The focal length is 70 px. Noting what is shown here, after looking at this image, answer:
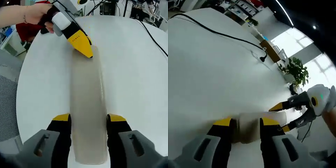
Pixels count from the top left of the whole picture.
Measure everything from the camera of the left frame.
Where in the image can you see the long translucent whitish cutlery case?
[87, 105]

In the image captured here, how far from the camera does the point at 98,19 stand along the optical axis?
0.768 feet

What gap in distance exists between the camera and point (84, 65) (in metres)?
0.139

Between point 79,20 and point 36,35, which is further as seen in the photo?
point 36,35

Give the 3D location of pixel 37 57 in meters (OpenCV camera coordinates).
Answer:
(-0.162, -0.091, 0.208)

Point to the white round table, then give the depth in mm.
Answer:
(136,77), 139 mm

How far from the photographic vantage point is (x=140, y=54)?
0.154 meters

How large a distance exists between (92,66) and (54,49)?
14.7cm

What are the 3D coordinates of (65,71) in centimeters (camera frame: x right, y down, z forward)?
(-4.5, -2.8, 16.9)

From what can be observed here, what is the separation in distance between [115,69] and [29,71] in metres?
0.257

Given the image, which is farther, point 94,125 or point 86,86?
point 86,86

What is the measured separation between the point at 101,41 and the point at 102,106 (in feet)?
0.574

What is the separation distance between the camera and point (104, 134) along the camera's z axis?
0.091 meters

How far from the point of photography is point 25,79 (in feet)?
0.621

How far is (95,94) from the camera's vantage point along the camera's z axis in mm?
116

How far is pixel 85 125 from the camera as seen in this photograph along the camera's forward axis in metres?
0.100

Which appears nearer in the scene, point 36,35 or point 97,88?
point 97,88

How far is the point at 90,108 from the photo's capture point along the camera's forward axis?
109 millimetres

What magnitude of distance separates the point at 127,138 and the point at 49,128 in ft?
0.274
